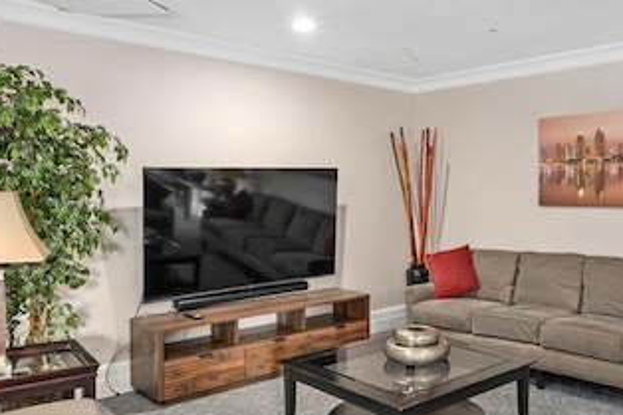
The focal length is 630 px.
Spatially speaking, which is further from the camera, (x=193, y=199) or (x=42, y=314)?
(x=193, y=199)

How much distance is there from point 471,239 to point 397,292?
3.06 feet

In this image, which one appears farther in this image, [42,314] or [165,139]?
[165,139]

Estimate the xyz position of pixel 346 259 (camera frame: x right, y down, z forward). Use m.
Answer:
(0.34, 0.48, 5.76)

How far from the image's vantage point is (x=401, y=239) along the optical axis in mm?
6233

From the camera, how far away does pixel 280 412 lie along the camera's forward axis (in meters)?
3.90

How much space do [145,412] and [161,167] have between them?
5.28 ft

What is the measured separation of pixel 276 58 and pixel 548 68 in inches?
87.5

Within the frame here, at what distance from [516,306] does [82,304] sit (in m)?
3.05

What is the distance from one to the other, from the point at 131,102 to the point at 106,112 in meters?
0.20

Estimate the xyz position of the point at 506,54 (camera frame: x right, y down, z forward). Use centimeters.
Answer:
(159, -123, 503)

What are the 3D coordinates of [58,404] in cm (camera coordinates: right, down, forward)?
(-102, 82, 273)

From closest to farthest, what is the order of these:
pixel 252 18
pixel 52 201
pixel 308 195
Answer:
pixel 52 201 < pixel 252 18 < pixel 308 195

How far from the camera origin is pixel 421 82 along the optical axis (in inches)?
244

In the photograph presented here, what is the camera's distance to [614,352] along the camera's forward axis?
3.65 metres

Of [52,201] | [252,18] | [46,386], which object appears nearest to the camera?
[46,386]

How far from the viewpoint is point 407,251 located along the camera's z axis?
20.6ft

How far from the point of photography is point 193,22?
4428 mm

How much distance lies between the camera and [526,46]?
15.6 ft

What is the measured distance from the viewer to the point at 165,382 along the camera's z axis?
410 centimetres

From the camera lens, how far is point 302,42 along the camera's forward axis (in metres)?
4.86

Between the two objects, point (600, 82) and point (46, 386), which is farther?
point (600, 82)

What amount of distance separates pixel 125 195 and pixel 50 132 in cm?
114
